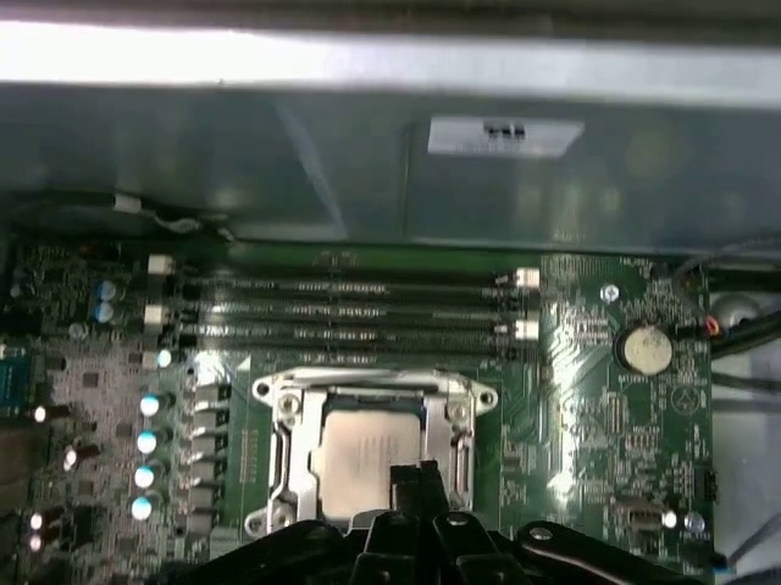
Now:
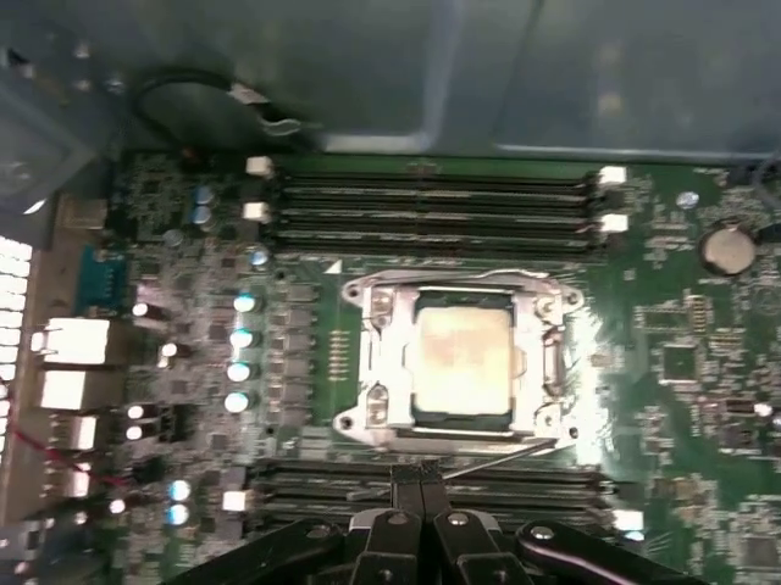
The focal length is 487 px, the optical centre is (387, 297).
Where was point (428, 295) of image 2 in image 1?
[338, 397]
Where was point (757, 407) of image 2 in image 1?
[664, 518]
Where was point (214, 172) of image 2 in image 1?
[120, 260]
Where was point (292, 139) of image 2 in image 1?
[196, 231]
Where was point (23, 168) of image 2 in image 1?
out of view
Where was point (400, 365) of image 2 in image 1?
[306, 469]
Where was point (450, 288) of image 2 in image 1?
[361, 390]
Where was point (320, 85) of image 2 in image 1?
[209, 198]
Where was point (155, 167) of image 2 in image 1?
[60, 253]
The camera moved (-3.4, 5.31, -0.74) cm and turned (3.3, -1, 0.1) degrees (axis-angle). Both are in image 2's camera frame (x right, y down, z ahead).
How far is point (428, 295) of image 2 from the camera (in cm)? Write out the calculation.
In image 1: (338, 397)
Lens distortion: small
With the camera's turn undone = (338, 397) rotated by (-3.3, 1, -0.1) degrees = (346, 427)
Disparity in y = 427 - 295 = 132 px
Pixels from centre = 427 - 297 = 130 px
Depth = (focal length · move down - pixels from centre · move ahead) / disparity = (487 · 5.31 - 130 · (-0.74)) / 132 = (2585.97 - (-96.2)) / 132 = 2682.17 / 132 = 20.3 cm
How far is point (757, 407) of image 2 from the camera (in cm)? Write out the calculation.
In image 1: (664, 518)
Lens distortion: small
With the camera's turn undone = (664, 518) rotated by (-3.3, 1, -0.1) degrees = (684, 555)
Disparity in y = 555 - 407 = 148 px
Pixels from centre = 555 - 297 = 258 px
Depth = (focal length · move down - pixels from centre · move ahead) / disparity = (487 · 5.31 - 258 · (-0.74)) / 148 = (2585.97 - (-190.92)) / 148 = 2776.89 / 148 = 18.8 cm
